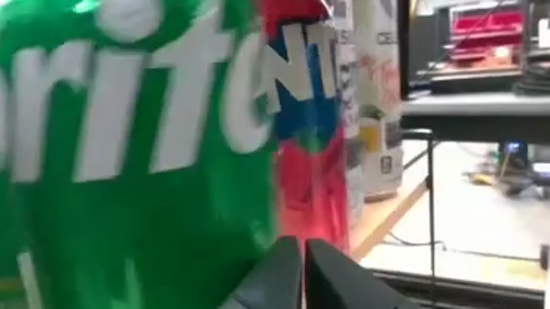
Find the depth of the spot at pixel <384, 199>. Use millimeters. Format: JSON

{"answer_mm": 305}

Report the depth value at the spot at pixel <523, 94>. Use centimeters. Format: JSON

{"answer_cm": 81.4}

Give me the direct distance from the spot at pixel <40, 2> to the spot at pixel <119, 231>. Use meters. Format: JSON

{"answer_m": 0.047}

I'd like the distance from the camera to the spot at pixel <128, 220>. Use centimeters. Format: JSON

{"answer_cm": 9.8}

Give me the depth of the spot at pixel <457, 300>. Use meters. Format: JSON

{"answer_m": 0.438}

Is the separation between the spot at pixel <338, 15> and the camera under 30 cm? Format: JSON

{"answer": true}

